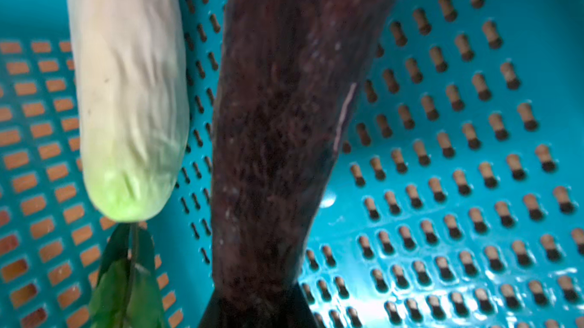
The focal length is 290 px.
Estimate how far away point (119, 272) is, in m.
0.14
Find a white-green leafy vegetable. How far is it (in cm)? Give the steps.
Position in the image: (129, 66)
Edge pixels: (74, 68), (185, 58)
Apparent span = sqrt((185 - 74)^2 + (68 - 58)^2) = 111 px
True span: about 4.7 cm
Depth = focal length * true span / apparent span = 290 * 4.7 / 111 = 12.3 cm
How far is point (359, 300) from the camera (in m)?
0.14
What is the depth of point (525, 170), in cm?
10.7
